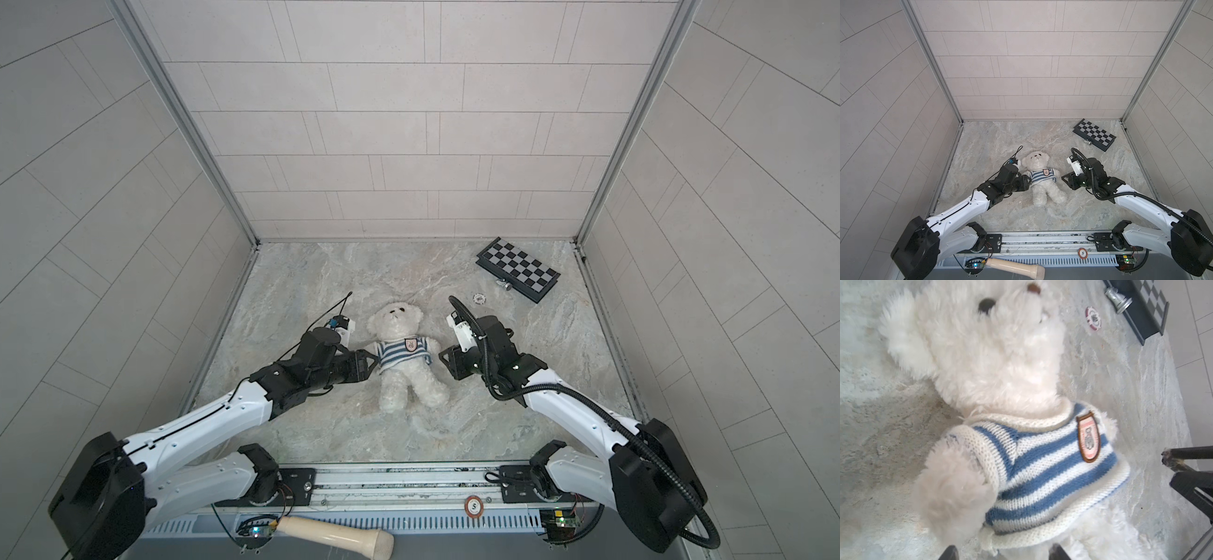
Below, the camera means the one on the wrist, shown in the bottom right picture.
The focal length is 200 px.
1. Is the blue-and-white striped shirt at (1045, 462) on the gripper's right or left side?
Right.
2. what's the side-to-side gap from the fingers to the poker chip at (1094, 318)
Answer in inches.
Right by 6.6 inches.
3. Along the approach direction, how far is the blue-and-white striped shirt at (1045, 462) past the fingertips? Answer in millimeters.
52 millimeters.
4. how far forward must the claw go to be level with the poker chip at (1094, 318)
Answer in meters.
0.346 meters.
